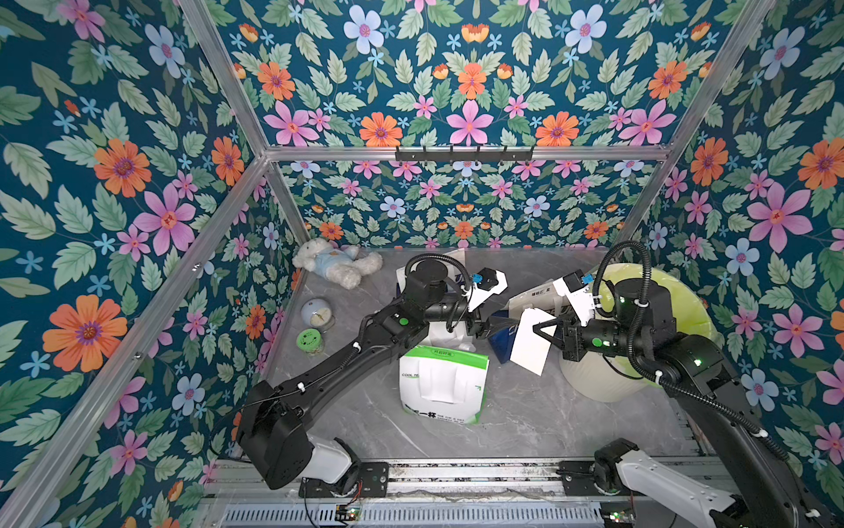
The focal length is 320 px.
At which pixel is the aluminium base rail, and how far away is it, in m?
(516, 482), 0.757 m
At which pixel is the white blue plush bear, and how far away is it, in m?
(338, 265), 1.068 m
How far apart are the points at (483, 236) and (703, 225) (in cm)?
65.5
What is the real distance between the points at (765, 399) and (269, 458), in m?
0.966
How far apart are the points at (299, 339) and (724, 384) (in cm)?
94.6
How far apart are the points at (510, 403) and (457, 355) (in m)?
0.291
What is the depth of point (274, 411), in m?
0.473
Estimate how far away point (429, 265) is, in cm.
56.8
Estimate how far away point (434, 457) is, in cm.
79.0
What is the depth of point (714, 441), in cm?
42.3
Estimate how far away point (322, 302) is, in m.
0.979
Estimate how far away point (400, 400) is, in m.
0.790
